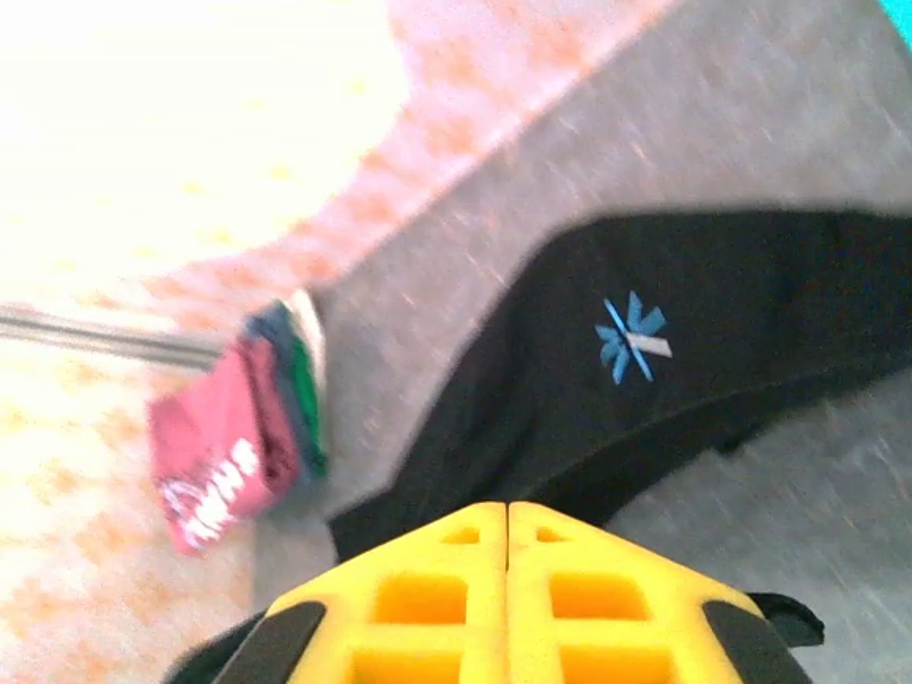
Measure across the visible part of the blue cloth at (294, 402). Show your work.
True size: about 18.4 cm
Endpoints: (261, 310), (314, 454)
Size in pixels = sqrt((314 - 261)^2 + (454 - 310)^2) = 153 px
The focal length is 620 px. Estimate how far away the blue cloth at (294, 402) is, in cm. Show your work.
Distance from the camera = focal length * true size / size in pixels = 620 * 18.4 / 153 = 74.6 cm
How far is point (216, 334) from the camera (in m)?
0.914
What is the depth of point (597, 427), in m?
0.419
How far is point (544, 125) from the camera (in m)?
0.573
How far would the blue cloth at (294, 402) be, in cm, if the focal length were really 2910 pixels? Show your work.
Distance from the camera = focal length * true size / size in pixels = 2910 * 18.4 / 153 = 350.0 cm
